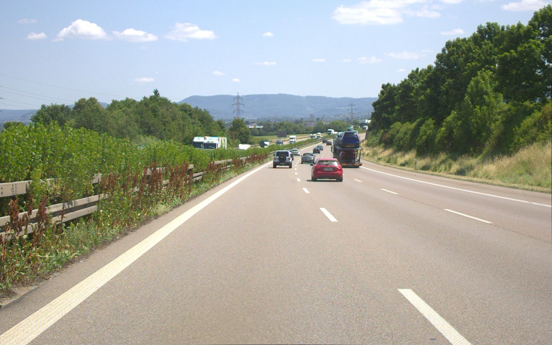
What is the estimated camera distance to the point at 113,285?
1141cm

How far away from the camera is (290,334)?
8.43 metres

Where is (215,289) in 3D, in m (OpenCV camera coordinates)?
(-0.67, 1.37, 11.27)

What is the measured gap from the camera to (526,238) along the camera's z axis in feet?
62.3

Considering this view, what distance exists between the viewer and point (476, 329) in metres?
8.80

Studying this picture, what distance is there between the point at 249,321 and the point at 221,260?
17.1 ft

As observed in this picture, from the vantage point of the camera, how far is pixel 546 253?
52.5 feet

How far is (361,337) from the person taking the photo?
27.3ft

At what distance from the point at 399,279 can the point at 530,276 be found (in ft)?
5.77

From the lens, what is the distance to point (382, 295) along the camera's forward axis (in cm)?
1090

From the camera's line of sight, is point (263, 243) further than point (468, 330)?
Yes

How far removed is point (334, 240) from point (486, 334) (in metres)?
9.29

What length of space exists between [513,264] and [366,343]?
6841 mm

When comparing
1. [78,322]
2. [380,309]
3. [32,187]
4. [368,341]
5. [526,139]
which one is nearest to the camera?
[368,341]

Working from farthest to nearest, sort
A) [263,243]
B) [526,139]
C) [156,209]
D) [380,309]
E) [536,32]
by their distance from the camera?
[536,32] > [526,139] > [156,209] > [263,243] > [380,309]

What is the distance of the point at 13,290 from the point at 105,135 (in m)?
10.2

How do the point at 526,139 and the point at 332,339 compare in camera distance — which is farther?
the point at 526,139

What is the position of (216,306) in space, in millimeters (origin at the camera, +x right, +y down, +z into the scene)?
(-589, 1381, 9955)

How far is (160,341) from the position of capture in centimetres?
809

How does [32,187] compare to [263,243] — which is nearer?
[32,187]

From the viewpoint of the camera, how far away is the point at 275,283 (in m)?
11.8

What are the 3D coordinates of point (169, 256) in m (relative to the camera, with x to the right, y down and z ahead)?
(-1.56, 1.30, 14.73)

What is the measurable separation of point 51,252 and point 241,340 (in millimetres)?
4884
